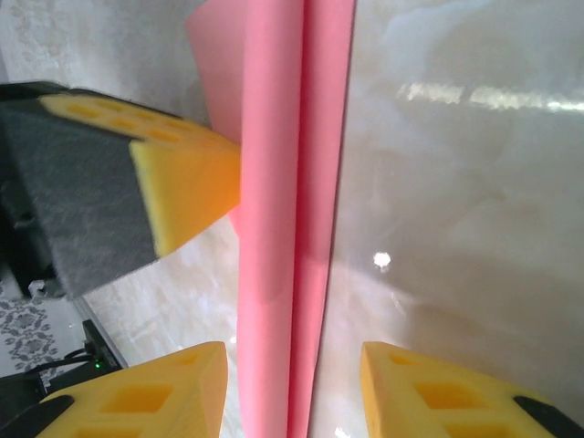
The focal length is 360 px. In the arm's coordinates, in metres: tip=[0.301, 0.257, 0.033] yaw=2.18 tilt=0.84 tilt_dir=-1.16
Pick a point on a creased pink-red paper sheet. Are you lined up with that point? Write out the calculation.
Creased pink-red paper sheet: pixel (272, 57)
Where the gripper would land if it went straight down: (351, 323)
Offset right in the image ≈ -0.015 m
Offset up in the image ≈ 0.074 m
Image right, in the arm's axes = (cos(yaw), sin(yaw)) = (cos(2.18), sin(2.18)) = (-0.572, 0.820)
Image up, in the arm's axes = (-sin(yaw), cos(yaw)) = (-0.820, -0.572)
Move = offset right × image right + offset up × image up = -0.015 × (-0.572, 0.820) + 0.074 × (-0.820, -0.572) = (-0.052, -0.055) m
Target = tip + move = (0.301, 0.257) + (-0.052, -0.055) = (0.249, 0.202) m
Length of the move = √((-0.052)² + (-0.055)²) = 0.076 m
Lined up (within 0.02 m)? 0.076 ≥ 0.02, so no
